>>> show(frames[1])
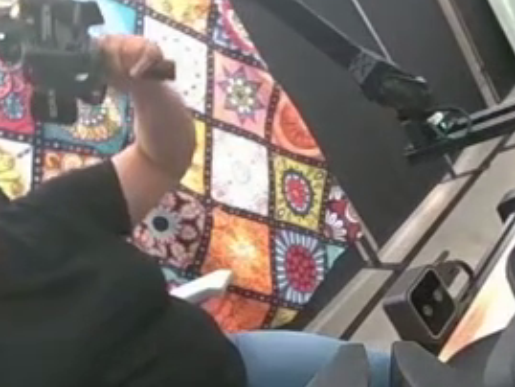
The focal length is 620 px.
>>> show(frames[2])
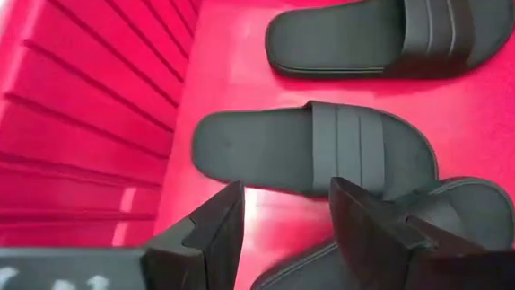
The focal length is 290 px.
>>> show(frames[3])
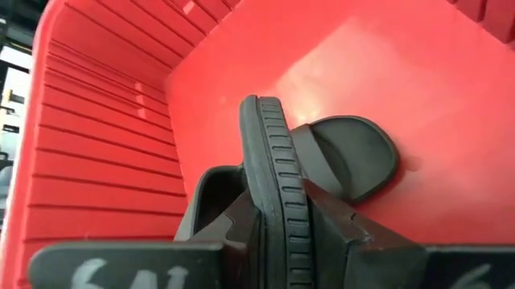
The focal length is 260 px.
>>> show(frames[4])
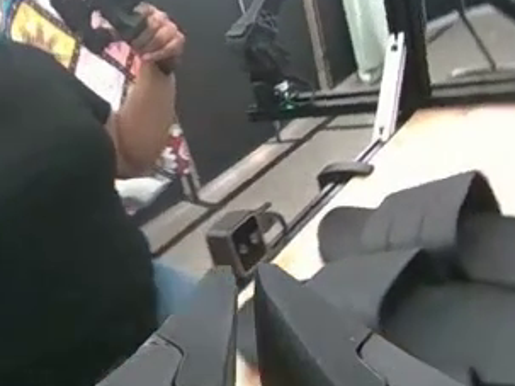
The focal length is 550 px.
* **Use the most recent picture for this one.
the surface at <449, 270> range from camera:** 0.37 m
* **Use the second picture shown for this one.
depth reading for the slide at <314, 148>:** 0.25 m
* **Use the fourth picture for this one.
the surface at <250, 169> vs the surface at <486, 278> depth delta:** 2.73 m
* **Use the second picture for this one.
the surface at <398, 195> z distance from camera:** 0.26 m
